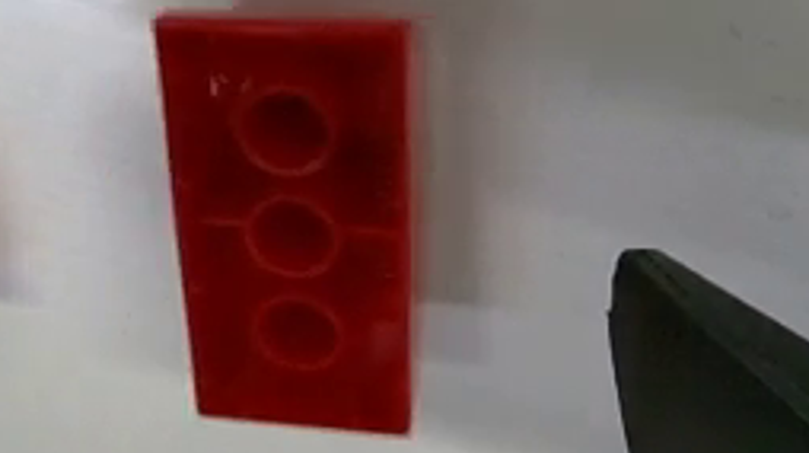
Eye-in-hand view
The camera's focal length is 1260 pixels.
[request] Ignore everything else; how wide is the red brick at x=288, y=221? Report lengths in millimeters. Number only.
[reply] 33
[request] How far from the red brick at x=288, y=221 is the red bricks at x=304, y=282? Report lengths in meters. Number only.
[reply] 0.009
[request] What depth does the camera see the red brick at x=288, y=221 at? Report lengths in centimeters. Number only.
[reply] 17.1
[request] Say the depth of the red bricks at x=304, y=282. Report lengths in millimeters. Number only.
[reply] 172
